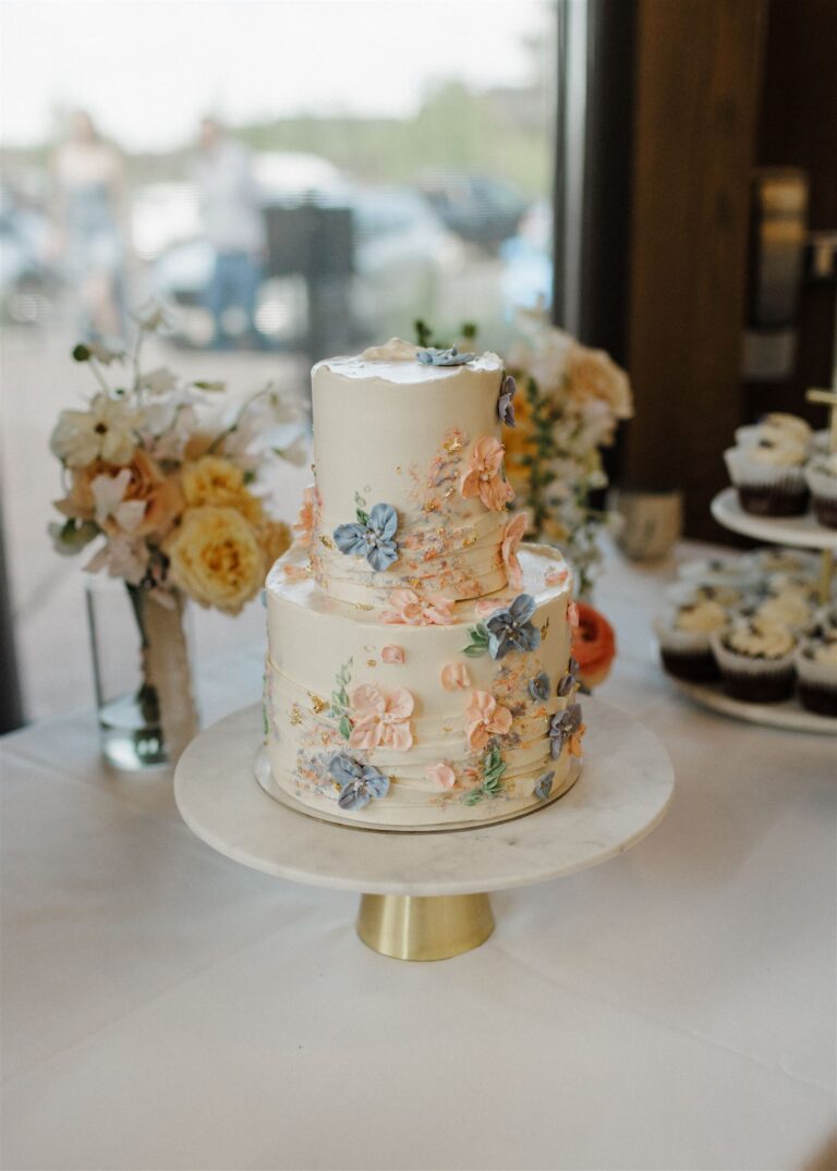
**Question:** Less than 0.6 metres between the lens and the two-tier wedding cake?
(A) No
(B) Yes
**Answer:** (A)

**Question:** Range to the cupcake at (771, 466)?
(A) 1.42 metres
(B) 3.07 metres
**Answer:** (A)

**Question:** Camera distance of the flower bouquet at (172, 508)?
(A) 2.34 metres
(B) 0.67 metres
(C) 1.25 metres
(D) 0.36 metres
**Answer:** (C)

**Question:** I'm trying to tell which is farther from the camera, the glass vase or the marble cake stand at (428, 867).
(A) the glass vase
(B) the marble cake stand
**Answer:** (A)

